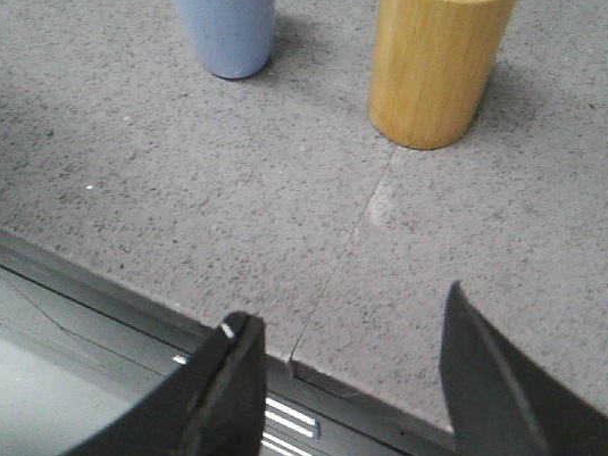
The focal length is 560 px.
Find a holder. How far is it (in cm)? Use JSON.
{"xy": [443, 38], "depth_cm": 32.1}
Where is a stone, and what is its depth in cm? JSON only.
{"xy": [354, 237], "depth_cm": 36.9}
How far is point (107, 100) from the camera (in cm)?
42.8
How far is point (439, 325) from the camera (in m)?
0.337
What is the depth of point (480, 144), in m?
0.414
